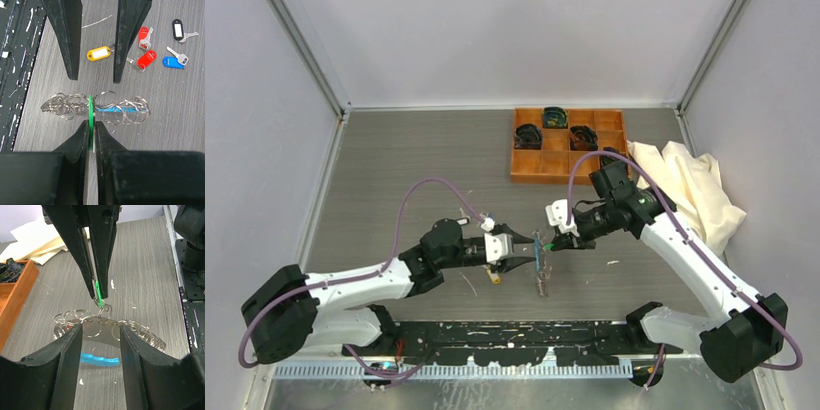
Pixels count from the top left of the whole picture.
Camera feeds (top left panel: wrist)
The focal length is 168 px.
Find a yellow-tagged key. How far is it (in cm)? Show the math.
Pixel: (99, 53)
Edges: (87, 57), (111, 49)
Size in the image = √((111 − 87)² + (57 − 49)²) = 25 px
Real size ≈ 5.1 cm
Depth = focal length × real size ÷ size in the image = 168 × 5.1 ÷ 25 = 34.3 cm
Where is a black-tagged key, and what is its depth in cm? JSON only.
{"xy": [178, 30], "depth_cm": 35.4}
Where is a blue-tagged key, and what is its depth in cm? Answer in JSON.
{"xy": [173, 62], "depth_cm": 34.8}
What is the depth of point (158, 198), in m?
0.03
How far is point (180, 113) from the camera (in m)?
0.34
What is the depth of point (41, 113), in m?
0.32
